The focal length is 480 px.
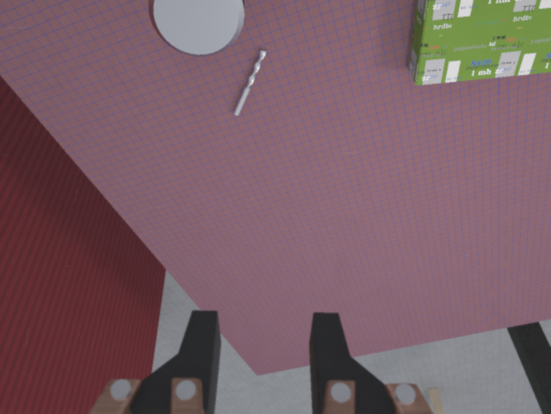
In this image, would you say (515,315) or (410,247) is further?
(515,315)

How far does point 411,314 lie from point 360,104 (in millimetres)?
473

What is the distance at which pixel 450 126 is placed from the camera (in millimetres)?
565

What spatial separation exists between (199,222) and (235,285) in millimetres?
158

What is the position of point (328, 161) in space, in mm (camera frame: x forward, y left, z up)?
(596, -65, 56)

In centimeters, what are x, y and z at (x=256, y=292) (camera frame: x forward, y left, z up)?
(79.6, 3.0, -14.1)

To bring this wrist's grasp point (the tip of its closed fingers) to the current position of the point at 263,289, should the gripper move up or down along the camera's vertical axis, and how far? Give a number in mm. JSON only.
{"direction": "down", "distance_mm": 100}

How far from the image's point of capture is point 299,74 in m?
0.51

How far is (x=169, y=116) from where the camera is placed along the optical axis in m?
0.54

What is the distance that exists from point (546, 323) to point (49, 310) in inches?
97.74

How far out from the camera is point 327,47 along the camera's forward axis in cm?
48.6

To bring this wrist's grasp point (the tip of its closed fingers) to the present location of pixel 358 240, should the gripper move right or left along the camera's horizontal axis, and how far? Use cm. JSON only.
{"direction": "right", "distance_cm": 12.5}

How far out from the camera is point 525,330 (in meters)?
1.89

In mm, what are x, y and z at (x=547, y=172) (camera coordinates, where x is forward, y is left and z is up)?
(626, -353, 45)

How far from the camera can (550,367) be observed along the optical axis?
1.78m

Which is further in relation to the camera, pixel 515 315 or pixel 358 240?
pixel 515 315

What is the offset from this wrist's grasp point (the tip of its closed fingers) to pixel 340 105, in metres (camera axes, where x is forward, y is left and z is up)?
(0.401, -0.075, 0.147)

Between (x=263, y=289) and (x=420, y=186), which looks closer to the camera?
(x=420, y=186)

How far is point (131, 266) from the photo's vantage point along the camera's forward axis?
1156mm

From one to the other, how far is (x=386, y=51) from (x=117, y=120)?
30.0 cm

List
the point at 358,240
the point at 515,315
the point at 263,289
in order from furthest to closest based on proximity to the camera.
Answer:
the point at 515,315, the point at 263,289, the point at 358,240

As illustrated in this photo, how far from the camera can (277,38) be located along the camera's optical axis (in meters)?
0.48

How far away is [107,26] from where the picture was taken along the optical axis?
1.512 feet

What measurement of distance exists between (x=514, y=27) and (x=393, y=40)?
10.9 cm

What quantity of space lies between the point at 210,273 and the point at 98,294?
37.3 cm

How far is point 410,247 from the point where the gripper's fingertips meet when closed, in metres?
0.63

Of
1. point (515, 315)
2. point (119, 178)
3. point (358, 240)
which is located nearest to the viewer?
point (119, 178)
